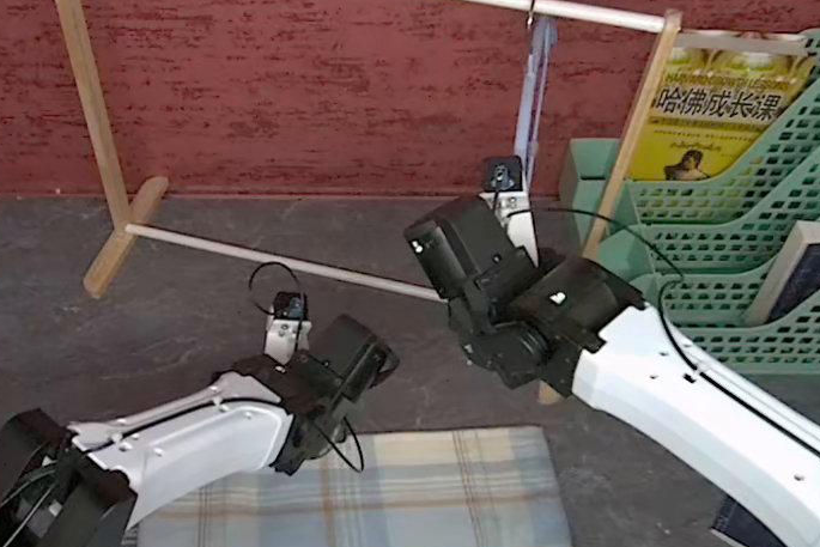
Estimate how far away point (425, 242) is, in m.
0.626
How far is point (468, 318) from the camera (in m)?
0.632
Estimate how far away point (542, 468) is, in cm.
96.0
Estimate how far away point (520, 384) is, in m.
0.638
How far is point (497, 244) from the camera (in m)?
0.615
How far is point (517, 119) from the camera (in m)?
0.791
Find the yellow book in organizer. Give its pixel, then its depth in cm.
(688, 134), 111.3 cm
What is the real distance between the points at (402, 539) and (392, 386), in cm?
20.3
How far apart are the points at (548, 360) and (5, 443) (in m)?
0.343
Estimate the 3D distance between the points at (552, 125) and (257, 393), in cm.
69.5
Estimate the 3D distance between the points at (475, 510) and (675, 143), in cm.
55.0
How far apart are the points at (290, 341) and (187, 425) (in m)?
0.271
